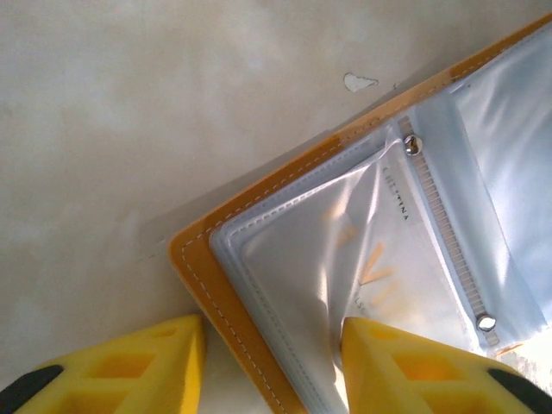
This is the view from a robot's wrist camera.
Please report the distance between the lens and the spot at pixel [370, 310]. 10.1 cm
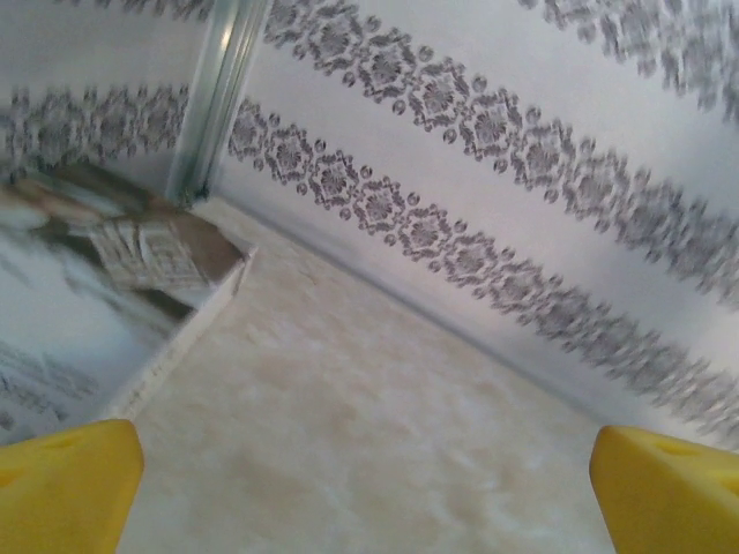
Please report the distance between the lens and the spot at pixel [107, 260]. 31.1 cm
